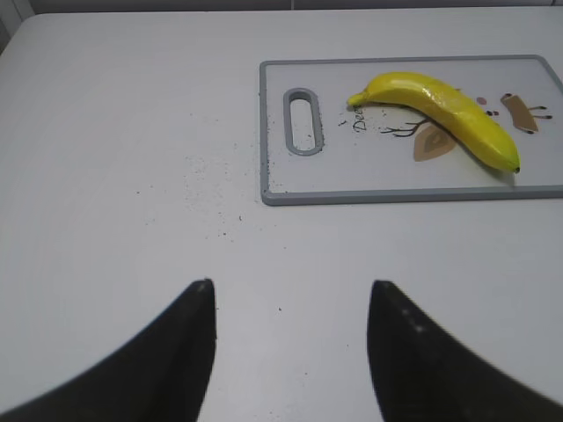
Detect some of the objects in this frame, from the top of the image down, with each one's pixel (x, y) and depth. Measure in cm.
1. yellow banana: [456, 112]; 43.7 cm
2. gray cutting board: [370, 154]; 44.5 cm

